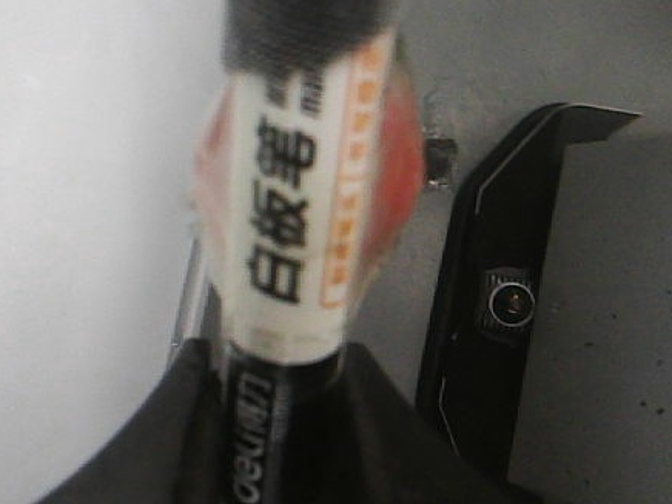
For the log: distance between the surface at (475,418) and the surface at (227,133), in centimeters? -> 83.9cm
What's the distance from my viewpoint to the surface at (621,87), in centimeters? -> 103.9cm
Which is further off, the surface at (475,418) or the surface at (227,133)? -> the surface at (475,418)
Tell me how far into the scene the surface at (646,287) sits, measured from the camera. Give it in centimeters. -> 65.4cm
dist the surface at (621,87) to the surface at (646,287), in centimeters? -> 47.5cm
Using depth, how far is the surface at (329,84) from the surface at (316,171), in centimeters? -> 1.0cm
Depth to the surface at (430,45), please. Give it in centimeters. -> 104.6cm
